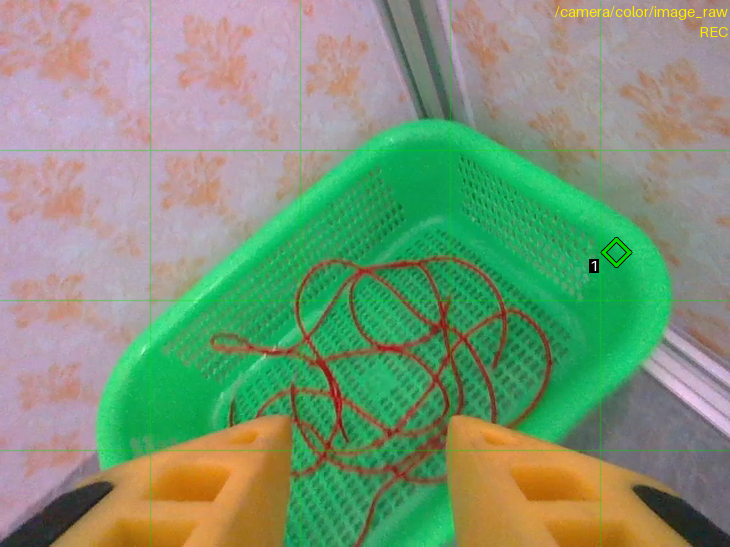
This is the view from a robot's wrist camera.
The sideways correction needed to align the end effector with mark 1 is 5.7 inches right.
